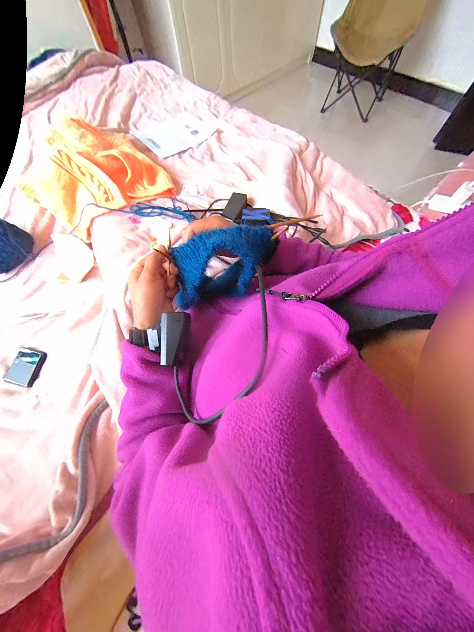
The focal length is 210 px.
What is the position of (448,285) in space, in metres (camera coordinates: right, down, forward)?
(0.156, -0.022, 0.155)

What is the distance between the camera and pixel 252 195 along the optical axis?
0.69 metres

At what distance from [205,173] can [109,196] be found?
326 mm

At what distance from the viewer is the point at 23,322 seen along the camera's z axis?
55.0 cm

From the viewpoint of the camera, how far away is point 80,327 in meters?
0.55

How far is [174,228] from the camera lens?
0.55m

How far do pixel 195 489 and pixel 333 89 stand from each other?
111.98 inches

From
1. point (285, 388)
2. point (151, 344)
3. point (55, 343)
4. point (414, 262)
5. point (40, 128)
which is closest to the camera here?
point (285, 388)

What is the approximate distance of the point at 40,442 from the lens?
44.7 cm

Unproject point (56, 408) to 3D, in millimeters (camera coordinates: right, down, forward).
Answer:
(-408, 209, 476)

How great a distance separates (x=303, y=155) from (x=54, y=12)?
142.7 cm

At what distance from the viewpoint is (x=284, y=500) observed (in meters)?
0.09

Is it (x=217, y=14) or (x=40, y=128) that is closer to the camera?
(x=40, y=128)

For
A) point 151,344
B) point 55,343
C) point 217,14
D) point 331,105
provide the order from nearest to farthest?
point 151,344, point 55,343, point 217,14, point 331,105

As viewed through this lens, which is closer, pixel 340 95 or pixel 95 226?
pixel 95 226

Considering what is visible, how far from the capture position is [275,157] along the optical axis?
719mm

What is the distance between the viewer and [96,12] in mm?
1117

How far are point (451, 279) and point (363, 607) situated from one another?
0.19 m

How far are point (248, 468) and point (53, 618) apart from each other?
63.8 centimetres

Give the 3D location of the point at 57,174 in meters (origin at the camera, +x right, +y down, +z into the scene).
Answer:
(-0.517, -0.410, 0.607)

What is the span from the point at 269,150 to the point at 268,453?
925 millimetres

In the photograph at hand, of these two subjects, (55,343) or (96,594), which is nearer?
(96,594)

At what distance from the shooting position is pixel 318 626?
6.6 centimetres
